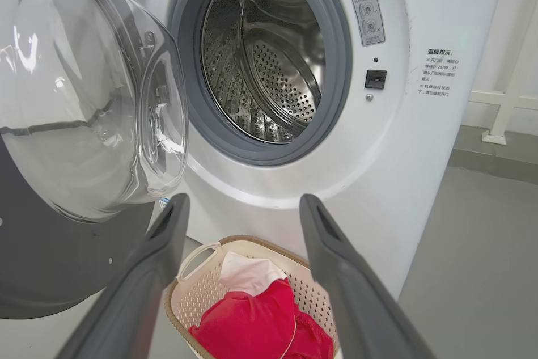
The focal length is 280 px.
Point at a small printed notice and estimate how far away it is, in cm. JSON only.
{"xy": [441, 61], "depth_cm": 27.0}
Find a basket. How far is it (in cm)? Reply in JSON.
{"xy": [194, 292], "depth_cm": 51.1}
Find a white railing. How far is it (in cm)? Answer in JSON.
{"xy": [509, 99], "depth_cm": 80.3}
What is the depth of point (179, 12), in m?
0.457
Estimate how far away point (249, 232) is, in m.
0.573
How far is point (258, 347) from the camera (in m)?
0.407
